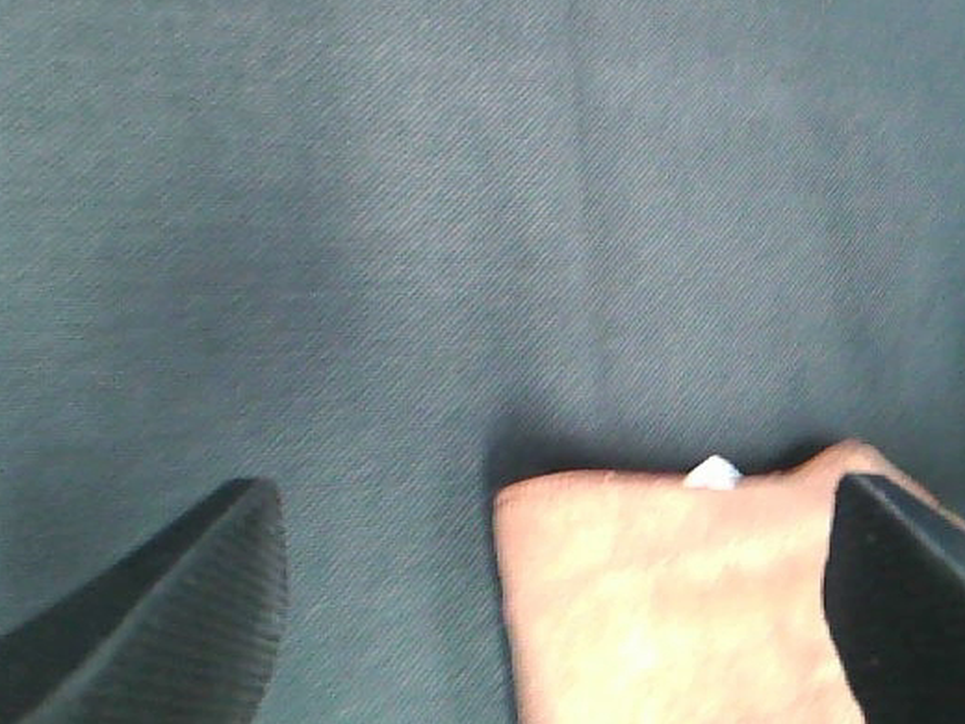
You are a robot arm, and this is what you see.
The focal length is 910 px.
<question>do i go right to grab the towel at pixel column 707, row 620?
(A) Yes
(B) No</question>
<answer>(A)</answer>
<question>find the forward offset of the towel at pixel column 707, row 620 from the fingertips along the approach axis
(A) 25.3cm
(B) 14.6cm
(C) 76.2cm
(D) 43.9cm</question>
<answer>(B)</answer>
